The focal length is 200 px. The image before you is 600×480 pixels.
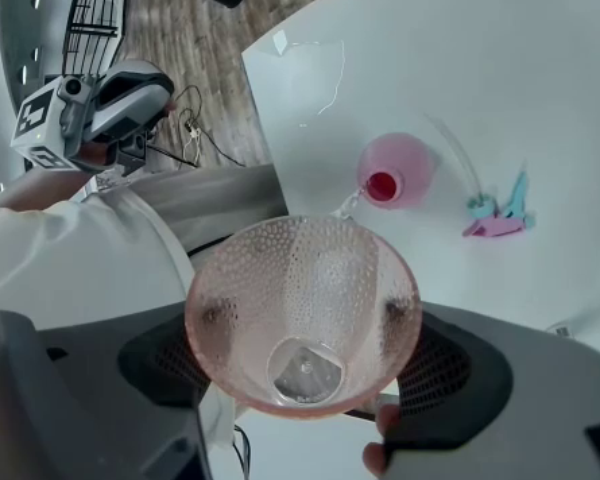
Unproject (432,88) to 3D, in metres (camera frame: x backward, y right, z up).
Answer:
(-0.174, 0.160, 0.174)

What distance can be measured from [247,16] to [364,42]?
4.929 ft

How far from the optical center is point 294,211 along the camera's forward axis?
0.35 m

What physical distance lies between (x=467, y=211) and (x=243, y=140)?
1444mm

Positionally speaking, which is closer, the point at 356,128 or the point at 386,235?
the point at 356,128

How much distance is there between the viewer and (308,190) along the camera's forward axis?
32.4 cm

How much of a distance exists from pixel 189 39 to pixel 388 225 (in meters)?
2.26

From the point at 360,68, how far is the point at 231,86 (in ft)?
4.71

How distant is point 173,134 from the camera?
173.5cm

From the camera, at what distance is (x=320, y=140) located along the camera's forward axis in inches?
10.94

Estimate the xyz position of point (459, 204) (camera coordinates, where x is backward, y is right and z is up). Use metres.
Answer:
(-0.217, 0.202, 0.038)

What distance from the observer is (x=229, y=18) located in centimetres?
93.1

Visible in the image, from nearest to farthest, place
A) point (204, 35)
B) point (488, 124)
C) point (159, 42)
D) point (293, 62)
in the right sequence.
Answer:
point (488, 124) → point (293, 62) → point (204, 35) → point (159, 42)

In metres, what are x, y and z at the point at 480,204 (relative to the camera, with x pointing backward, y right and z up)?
(-0.194, 0.216, 0.034)

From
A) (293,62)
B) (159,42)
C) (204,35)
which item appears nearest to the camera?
(293,62)

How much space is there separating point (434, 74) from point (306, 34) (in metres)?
0.20

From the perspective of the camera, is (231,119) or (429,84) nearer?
(429,84)

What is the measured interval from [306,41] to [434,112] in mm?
213

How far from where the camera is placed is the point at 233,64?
3.580ft

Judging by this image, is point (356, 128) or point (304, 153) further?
point (304, 153)

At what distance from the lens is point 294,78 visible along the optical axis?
251 millimetres

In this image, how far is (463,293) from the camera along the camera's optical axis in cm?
25.9

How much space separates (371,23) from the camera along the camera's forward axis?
0.544 feet
